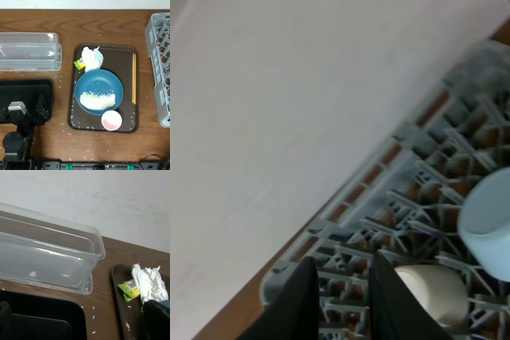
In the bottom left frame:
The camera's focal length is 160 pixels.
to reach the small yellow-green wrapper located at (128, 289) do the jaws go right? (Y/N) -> Y
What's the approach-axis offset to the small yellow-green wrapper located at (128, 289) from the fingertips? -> 205 millimetres
